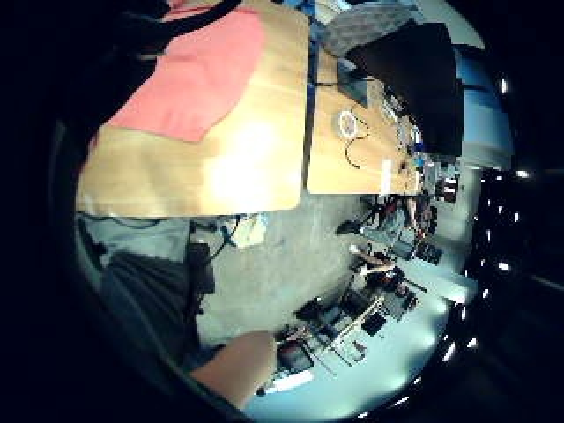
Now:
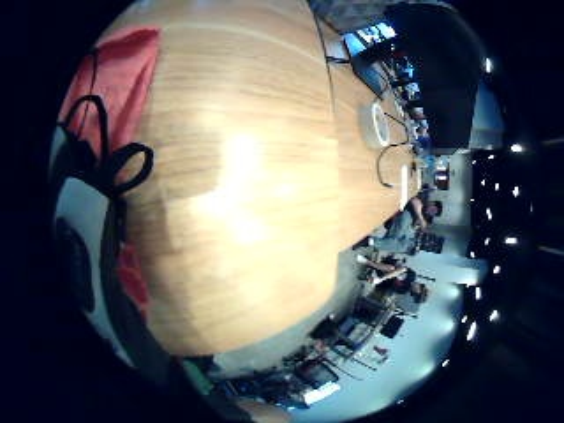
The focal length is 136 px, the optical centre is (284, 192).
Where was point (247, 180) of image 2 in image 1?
[268, 138]
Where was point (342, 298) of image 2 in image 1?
[332, 283]
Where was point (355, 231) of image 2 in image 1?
[322, 185]
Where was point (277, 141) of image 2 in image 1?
[278, 129]
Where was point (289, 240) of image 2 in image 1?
[278, 160]
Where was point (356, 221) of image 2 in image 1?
[323, 178]
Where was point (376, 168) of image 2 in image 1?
[344, 152]
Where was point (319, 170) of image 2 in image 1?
[293, 140]
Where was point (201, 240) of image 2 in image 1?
[253, 151]
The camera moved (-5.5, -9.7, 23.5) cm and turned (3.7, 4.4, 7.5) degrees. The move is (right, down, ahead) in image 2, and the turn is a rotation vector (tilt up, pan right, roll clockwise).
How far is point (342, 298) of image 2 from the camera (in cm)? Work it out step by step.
In image 1: (332, 283)
Lens distortion: too large to triangulate
Estimated depth ≈ 164.2 cm
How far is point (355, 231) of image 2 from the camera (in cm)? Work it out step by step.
In image 1: (322, 185)
Lens distortion: too large to triangulate
Estimated depth ≈ 27.0 cm
